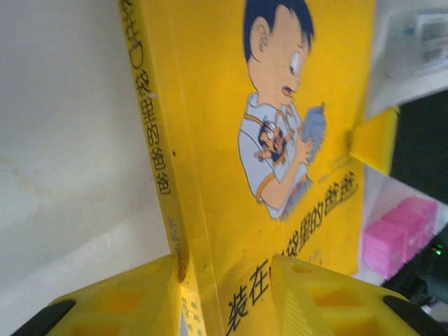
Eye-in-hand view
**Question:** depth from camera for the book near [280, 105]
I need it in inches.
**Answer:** 4.5 in

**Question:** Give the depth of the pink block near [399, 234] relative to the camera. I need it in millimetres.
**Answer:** 221 mm

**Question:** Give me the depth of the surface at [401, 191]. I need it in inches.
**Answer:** 9.6 in

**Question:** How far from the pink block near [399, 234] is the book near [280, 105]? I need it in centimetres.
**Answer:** 17.8 cm

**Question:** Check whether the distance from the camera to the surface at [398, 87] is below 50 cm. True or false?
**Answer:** True

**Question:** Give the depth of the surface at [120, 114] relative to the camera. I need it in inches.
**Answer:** 3.9 in

